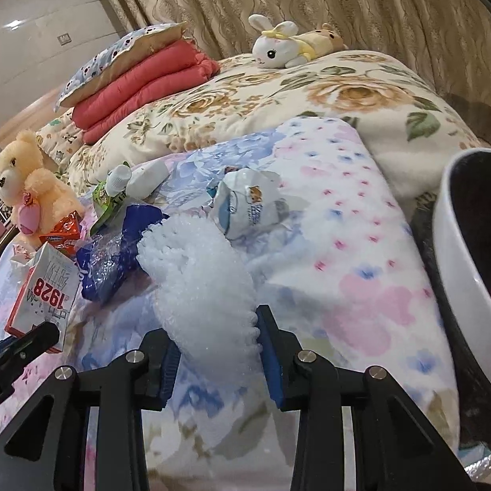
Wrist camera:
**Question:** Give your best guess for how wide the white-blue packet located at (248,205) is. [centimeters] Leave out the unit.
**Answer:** 5.5

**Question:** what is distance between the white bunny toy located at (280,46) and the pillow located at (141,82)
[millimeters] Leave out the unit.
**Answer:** 484

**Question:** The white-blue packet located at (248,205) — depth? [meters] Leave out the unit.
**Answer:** 0.170

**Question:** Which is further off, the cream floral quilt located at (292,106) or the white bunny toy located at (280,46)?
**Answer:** white bunny toy

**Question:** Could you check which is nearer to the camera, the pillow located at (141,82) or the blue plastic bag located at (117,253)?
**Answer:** blue plastic bag

